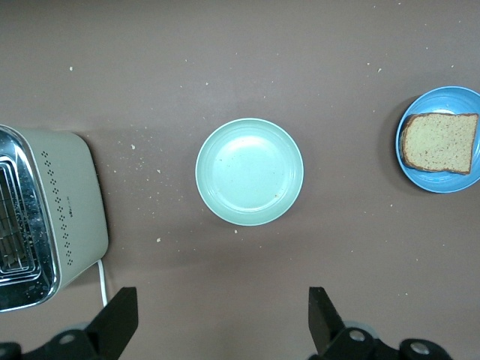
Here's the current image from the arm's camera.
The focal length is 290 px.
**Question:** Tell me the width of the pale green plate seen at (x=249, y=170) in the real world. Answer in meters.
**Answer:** Maybe 0.200 meters.

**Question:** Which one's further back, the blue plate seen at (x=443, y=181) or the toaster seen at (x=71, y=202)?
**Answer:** The more distant is the blue plate.

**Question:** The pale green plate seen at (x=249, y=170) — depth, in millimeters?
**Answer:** Somewhere near 552 millimeters.

